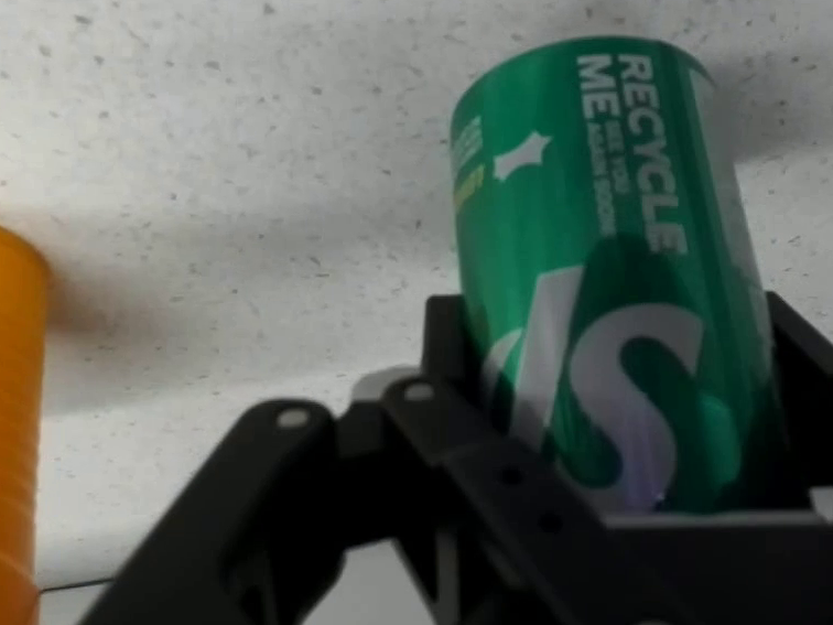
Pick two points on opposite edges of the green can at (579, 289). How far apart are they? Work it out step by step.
Actual size ≈ 5.2 cm
Edges: (467, 310), (754, 257)
Size in the image = √((754 − 467)² + (310 − 257)²) = 292 px
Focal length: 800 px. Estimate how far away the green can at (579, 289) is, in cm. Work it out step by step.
Depth = focal length × actual size ÷ size in the image = 800 × 5.2 ÷ 292 = 14.2 cm
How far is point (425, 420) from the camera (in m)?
0.115
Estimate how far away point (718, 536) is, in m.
0.093
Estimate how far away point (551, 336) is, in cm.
13.1
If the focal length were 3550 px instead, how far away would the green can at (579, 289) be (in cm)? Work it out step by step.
Depth = focal length × actual size ÷ size in the image = 3550 × 5.2 ÷ 292 = 63.2 cm
